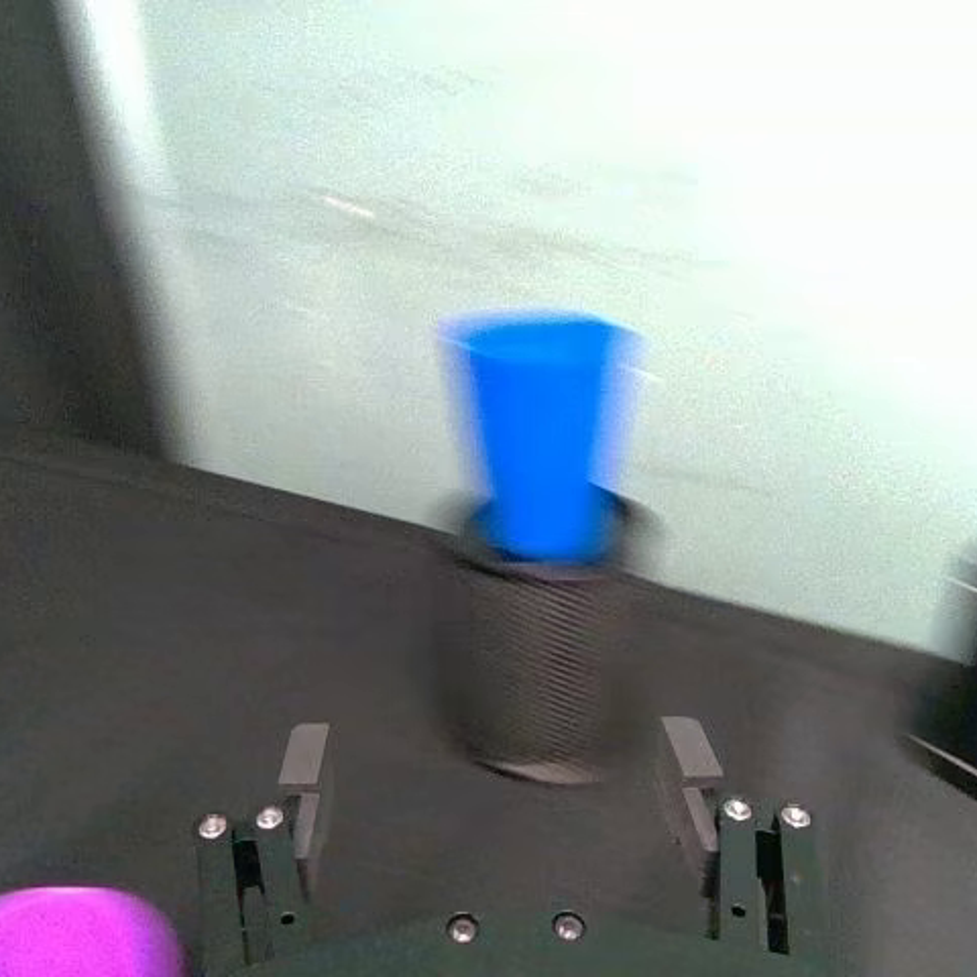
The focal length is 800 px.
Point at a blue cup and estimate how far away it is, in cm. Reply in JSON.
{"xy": [544, 367], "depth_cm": 26.5}
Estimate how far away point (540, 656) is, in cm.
30.1
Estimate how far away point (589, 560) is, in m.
0.296
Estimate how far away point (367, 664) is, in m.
0.407
